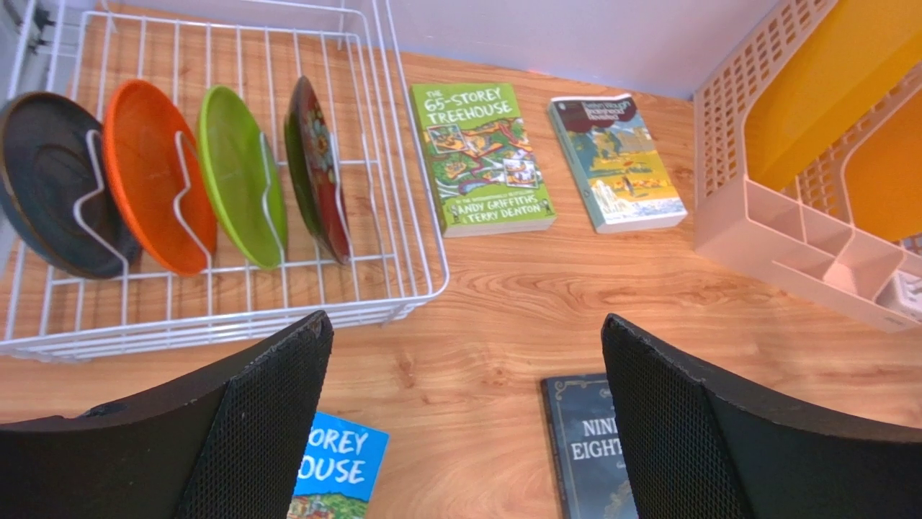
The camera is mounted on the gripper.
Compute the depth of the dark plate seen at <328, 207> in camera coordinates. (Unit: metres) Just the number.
0.357
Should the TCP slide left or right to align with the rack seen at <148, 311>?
left
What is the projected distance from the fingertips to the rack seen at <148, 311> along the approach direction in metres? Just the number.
0.135
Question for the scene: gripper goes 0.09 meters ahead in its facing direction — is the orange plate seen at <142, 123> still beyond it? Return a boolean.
True
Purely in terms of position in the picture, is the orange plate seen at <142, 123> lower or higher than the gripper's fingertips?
Higher
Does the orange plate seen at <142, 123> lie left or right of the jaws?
left
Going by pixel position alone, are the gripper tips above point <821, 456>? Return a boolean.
True
